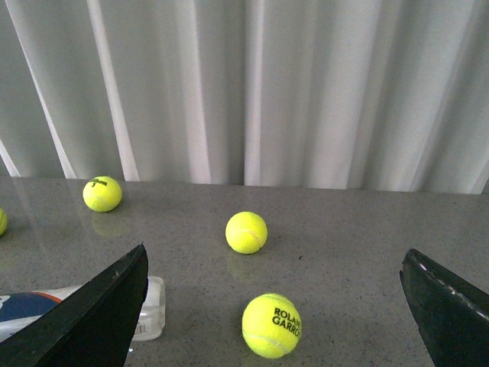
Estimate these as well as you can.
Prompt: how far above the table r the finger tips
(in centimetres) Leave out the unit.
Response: 27.4

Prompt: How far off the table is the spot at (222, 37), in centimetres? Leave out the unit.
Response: 31.3

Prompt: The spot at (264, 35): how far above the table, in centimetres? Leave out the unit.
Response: 31.8

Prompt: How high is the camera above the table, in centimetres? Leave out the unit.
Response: 34.3

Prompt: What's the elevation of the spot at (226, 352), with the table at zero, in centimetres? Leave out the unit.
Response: 0.0

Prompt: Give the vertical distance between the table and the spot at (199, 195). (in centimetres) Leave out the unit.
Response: 0.0

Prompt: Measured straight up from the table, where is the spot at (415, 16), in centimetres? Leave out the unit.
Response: 35.2

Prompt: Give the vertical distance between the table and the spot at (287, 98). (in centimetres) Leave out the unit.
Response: 20.2

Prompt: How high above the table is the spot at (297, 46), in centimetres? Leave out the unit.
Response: 29.8

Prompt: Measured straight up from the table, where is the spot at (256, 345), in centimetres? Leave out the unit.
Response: 4.2

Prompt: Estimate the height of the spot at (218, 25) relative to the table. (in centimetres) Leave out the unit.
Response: 33.2

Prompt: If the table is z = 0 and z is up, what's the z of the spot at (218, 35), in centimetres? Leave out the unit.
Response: 31.6

